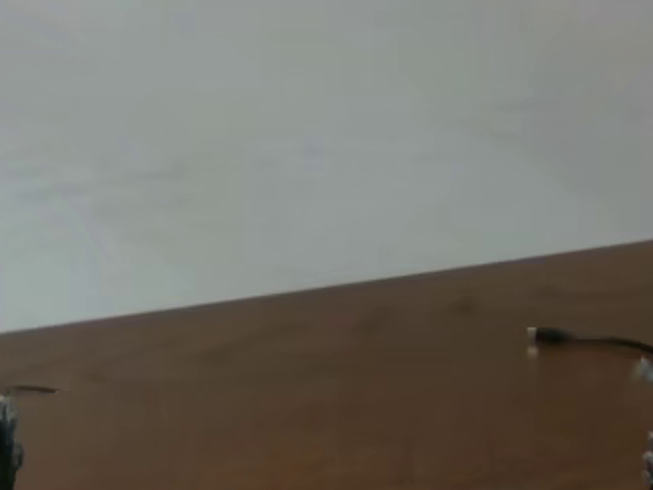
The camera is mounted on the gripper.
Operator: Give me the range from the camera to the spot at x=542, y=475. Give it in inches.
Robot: Maybe 14.9 in.
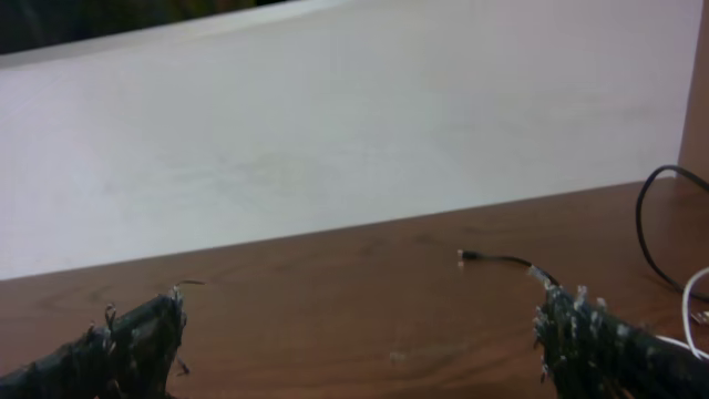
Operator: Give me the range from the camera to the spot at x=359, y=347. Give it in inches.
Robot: Maybe 15.3 in.
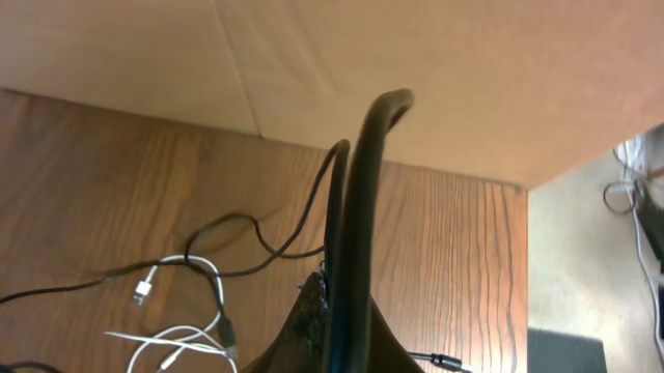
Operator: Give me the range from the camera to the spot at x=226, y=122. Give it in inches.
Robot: Maybe 18.3 in.
